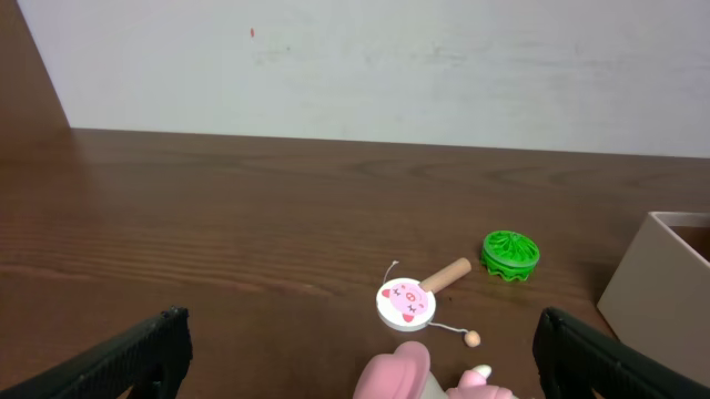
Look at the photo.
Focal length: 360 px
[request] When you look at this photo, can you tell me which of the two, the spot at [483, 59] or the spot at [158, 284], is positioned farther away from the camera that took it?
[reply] the spot at [483, 59]
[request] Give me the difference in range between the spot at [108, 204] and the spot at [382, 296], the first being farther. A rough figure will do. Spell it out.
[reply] one hundred twenty-five millimetres
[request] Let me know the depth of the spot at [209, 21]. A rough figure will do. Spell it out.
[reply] five hundred twenty-eight millimetres
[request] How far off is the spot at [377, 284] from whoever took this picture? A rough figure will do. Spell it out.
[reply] three hundred thirty-three millimetres
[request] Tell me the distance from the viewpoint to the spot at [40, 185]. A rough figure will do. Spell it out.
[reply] four hundred sixty-six millimetres
